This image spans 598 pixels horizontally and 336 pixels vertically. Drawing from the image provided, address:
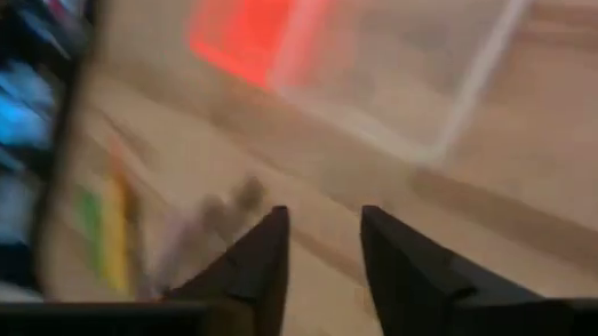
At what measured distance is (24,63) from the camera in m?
0.55

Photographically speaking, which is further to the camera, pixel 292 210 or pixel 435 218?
pixel 292 210

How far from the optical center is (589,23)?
18.1cm

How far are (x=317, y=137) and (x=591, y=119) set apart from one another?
0.529 ft

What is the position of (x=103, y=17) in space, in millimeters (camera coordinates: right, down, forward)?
(-289, -222, 542)

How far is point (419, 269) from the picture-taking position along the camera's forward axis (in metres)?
0.07

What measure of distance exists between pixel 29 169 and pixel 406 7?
0.65m

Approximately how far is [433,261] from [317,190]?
0.20 m

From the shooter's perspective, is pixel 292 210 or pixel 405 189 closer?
pixel 405 189

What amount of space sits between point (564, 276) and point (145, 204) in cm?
38.3

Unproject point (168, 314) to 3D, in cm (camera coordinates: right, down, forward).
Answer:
(-1.2, 1.4, 3.4)

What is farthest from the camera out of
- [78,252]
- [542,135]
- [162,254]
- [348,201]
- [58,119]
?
[58,119]

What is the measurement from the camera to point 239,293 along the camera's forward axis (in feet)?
0.20

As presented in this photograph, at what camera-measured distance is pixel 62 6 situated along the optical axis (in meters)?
0.57

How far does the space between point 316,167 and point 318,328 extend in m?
0.11

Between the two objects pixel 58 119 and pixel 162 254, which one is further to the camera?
pixel 58 119

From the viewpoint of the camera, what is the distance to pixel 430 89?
227mm

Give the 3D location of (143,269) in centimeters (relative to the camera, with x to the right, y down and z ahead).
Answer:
(-17.2, 11.2, 40.9)

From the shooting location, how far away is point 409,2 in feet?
0.79

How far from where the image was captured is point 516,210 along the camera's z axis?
193 mm

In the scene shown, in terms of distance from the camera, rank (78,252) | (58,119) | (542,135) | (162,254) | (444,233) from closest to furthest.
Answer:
1. (542,135)
2. (444,233)
3. (162,254)
4. (78,252)
5. (58,119)

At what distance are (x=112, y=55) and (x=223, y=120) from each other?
0.28 m

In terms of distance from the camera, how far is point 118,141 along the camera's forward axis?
472 millimetres
